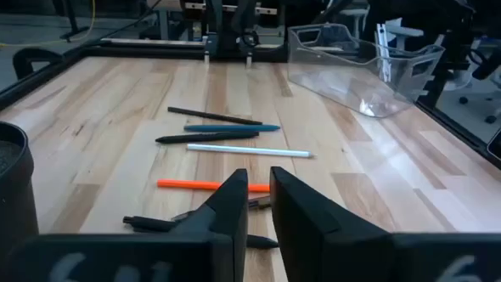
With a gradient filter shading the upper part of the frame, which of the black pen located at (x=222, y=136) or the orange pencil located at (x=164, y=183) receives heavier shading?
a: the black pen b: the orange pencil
a

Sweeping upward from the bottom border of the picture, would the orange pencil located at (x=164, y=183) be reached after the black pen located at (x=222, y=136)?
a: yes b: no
b

